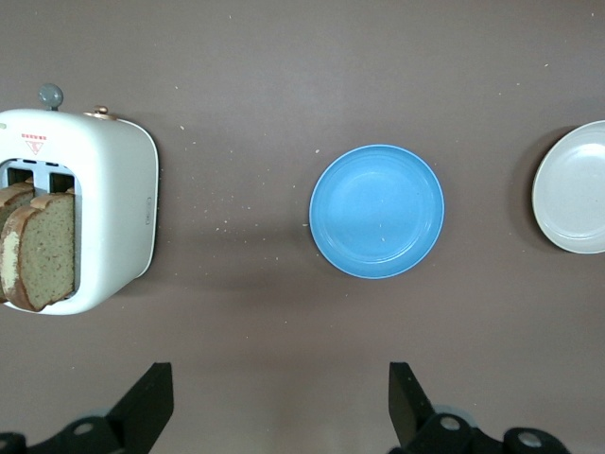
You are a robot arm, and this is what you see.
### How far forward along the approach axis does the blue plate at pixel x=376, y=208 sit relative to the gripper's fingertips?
approximately 39.8 cm

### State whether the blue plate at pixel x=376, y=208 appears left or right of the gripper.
right

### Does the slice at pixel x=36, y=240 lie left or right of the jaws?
left

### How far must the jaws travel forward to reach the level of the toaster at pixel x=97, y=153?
approximately 22.6 cm

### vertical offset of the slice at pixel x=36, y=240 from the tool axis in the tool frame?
3.8 cm up

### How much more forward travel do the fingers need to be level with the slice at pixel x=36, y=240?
approximately 17.4 cm

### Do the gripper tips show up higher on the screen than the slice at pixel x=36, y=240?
nope

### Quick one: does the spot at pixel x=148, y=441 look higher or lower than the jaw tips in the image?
lower

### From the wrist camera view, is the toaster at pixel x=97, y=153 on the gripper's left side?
yep

